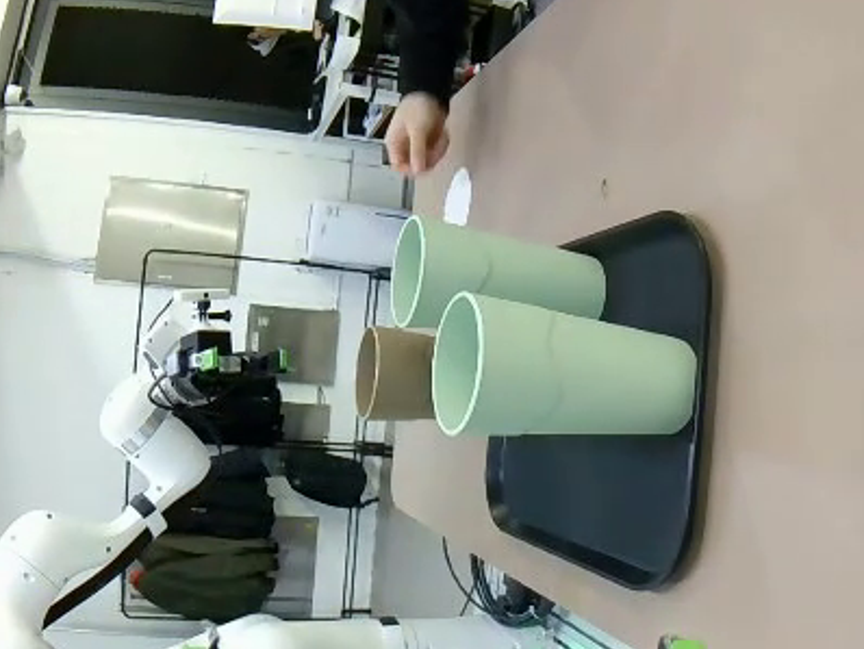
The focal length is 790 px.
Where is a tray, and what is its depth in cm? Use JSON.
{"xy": [606, 502], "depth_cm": 60.0}
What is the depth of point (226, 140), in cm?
412.0
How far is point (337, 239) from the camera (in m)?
4.008
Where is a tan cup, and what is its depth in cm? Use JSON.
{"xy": [396, 359], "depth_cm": 66.1}
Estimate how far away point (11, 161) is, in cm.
377.4
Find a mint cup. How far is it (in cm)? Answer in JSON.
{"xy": [443, 261], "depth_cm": 55.7}
